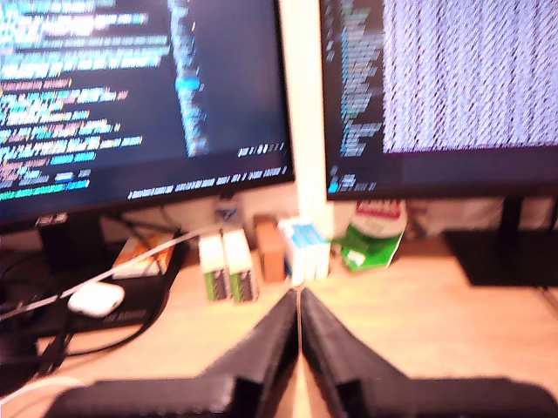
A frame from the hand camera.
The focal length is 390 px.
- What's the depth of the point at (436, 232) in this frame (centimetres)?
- Estimated at 62.1 cm.
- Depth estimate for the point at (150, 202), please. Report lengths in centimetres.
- It's roughly 47.4 cm from the lens.
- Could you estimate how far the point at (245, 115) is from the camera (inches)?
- The camera is 18.6 in from the point at (245, 115).
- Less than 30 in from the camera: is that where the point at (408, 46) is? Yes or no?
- Yes
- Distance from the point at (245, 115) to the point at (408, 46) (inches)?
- I get 7.6 in.
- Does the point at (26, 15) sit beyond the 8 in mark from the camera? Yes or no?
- Yes
